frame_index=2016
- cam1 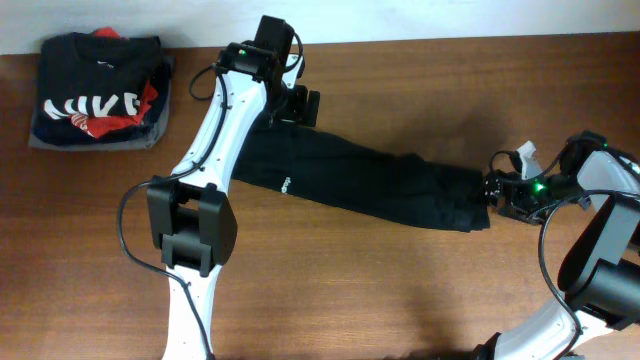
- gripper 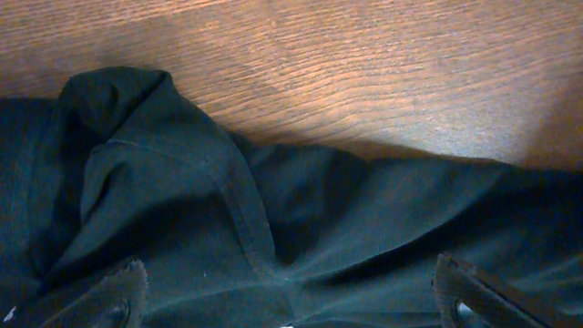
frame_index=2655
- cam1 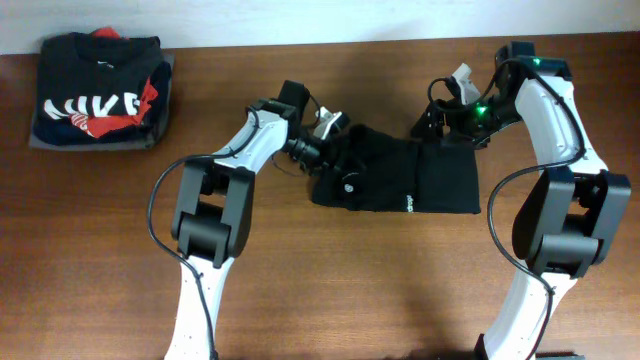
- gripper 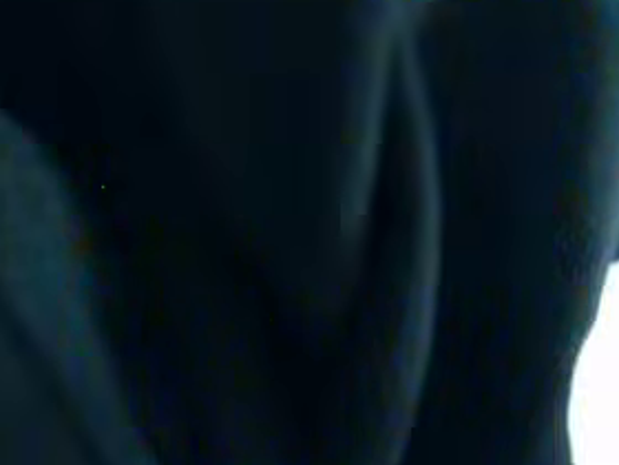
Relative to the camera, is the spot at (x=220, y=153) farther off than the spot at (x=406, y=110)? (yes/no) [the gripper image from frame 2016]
no
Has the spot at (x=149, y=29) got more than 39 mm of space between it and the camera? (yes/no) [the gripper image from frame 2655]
yes
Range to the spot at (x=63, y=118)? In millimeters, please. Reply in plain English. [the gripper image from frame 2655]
Looks like 84 mm.
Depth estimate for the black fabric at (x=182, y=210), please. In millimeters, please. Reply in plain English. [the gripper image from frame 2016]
Close to 159 mm.
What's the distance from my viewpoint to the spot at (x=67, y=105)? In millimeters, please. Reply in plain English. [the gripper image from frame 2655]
Depth: 84 mm.
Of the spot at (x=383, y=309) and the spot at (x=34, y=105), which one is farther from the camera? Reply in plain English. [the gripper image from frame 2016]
The spot at (x=383, y=309) lies farther out.
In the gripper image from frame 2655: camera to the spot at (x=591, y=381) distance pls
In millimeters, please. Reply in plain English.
Depth: 339 mm.
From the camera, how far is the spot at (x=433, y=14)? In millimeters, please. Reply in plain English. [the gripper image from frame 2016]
The camera is 201 mm from the spot at (x=433, y=14).
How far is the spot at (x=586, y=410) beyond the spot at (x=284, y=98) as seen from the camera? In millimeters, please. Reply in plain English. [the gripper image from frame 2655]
The spot at (x=586, y=410) is 252 mm farther back.
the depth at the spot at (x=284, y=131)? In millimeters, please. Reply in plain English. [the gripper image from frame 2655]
Depth: 89 mm.
